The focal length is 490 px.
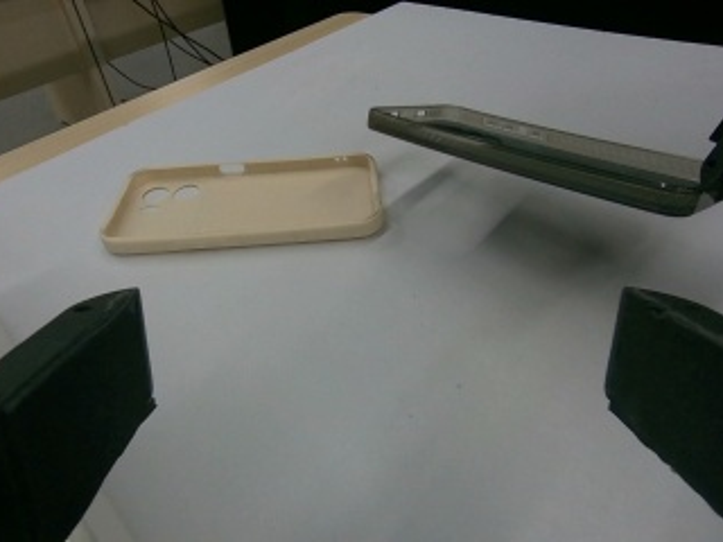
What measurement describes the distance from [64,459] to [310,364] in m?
0.16

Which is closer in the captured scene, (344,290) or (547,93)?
(344,290)

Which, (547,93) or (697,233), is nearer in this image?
(697,233)

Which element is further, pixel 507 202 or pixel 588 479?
pixel 507 202

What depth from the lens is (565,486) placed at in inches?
6.97

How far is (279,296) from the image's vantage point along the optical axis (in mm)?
252

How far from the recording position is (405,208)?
0.997 feet

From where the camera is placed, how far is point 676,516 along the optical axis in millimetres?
169

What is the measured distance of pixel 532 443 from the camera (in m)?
0.19

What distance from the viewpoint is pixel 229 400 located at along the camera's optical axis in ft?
0.68

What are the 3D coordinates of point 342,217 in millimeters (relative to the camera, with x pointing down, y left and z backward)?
(-32, 12, -297)

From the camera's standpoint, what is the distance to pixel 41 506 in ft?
0.20

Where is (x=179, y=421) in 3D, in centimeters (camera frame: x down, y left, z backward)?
(6.2, 7.6, -20.0)

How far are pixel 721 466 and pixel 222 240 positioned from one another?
24.9 centimetres

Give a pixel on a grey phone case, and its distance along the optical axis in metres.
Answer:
(541, 159), 0.214 metres

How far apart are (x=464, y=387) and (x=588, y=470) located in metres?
0.05

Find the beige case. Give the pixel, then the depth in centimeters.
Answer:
(249, 204), 31.2 centimeters

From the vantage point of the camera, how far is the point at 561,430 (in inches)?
7.60
